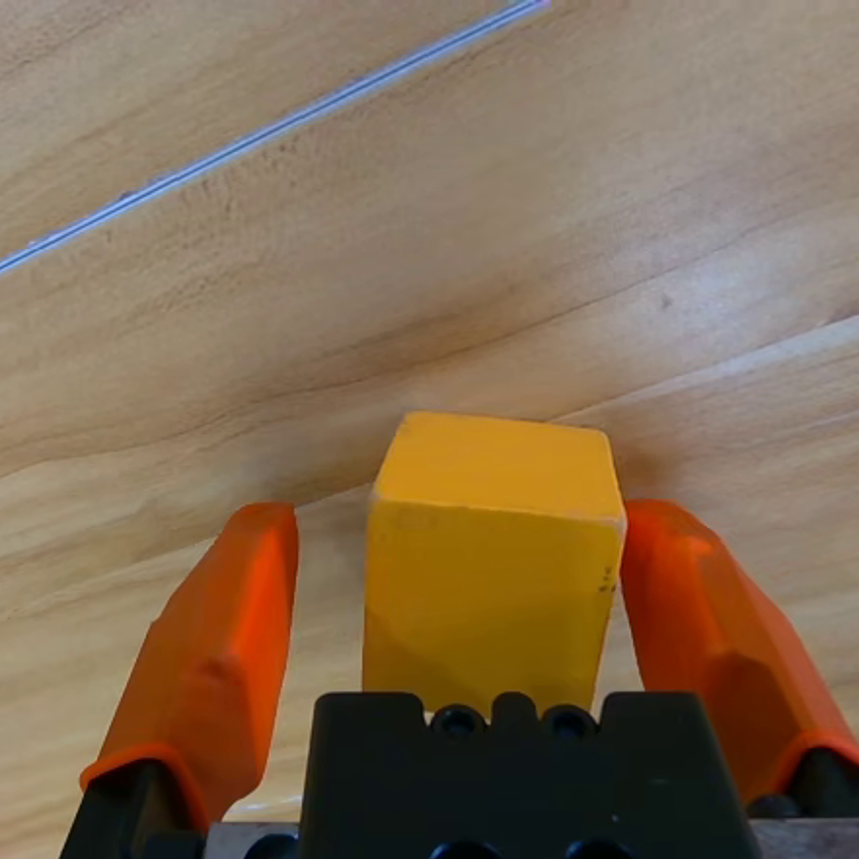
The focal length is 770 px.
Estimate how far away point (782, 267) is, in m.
0.130
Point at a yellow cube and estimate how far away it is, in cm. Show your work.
Location: (497, 517)
Edges: (367, 555), (616, 576)
Size in the image = √((616 - 367)² + (576 - 555)²) = 250 px
Physical size ≈ 3.7 cm
Depth = focal length × physical size / size in the image = 770 × 3.7 / 250 = 11.4 cm
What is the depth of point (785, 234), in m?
0.128
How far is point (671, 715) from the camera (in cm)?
8.0
